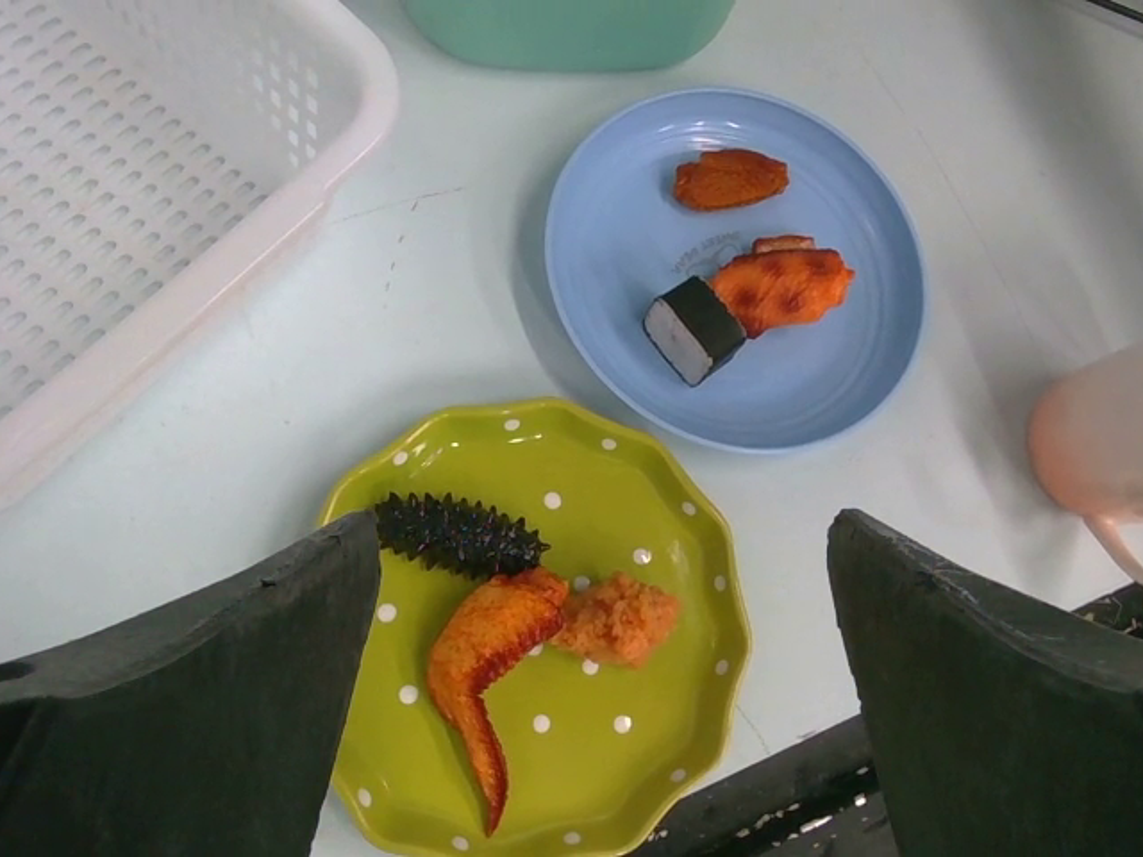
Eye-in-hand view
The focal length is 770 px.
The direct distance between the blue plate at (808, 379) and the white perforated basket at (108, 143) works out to 14.0 in.
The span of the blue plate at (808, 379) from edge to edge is 7.8 in.
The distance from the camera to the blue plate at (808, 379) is 15.6 in.
